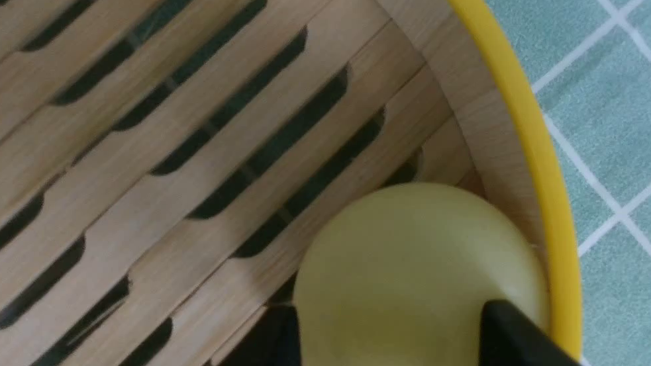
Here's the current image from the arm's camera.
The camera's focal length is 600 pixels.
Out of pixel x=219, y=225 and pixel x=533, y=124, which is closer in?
pixel x=533, y=124
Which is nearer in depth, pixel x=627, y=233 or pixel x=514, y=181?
pixel x=514, y=181
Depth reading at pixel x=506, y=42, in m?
0.121
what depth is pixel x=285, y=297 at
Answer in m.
0.150
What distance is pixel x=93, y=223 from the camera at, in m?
0.148
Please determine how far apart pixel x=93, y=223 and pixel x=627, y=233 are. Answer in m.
0.157
